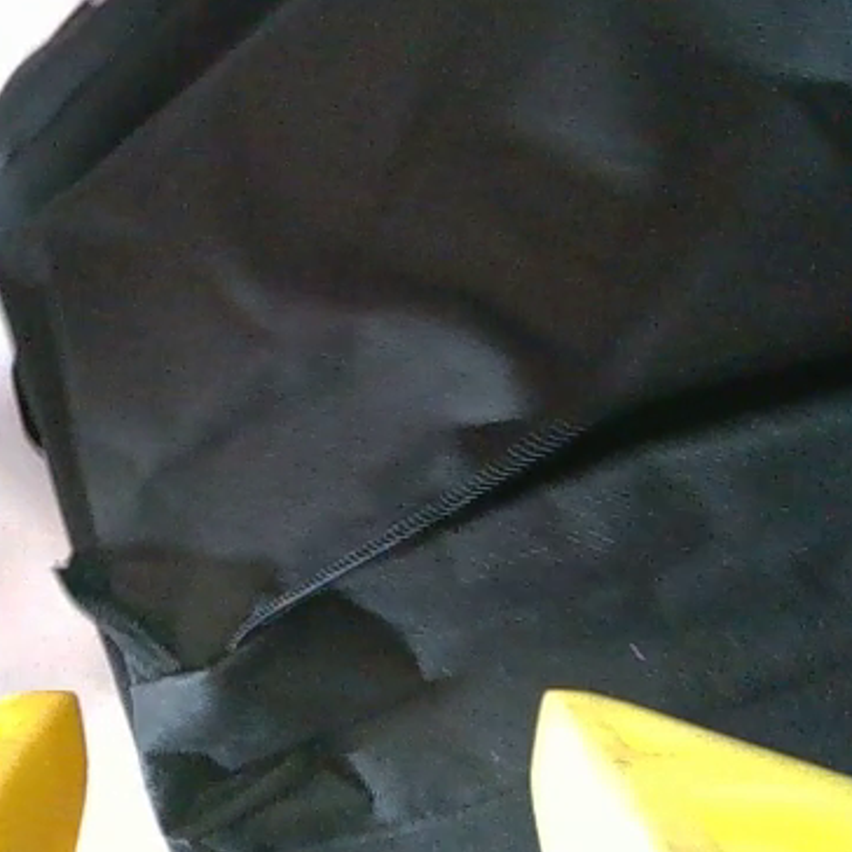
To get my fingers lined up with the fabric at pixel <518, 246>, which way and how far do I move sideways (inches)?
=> Right by 1.8 in
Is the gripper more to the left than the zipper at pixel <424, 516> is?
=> Yep
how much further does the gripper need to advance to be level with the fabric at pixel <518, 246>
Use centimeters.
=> About 12.2 cm
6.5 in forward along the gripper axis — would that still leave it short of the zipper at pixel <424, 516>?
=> Nope
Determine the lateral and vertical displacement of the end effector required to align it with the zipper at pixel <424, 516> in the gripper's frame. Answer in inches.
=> Right by 1.0 in and down by 1.5 in
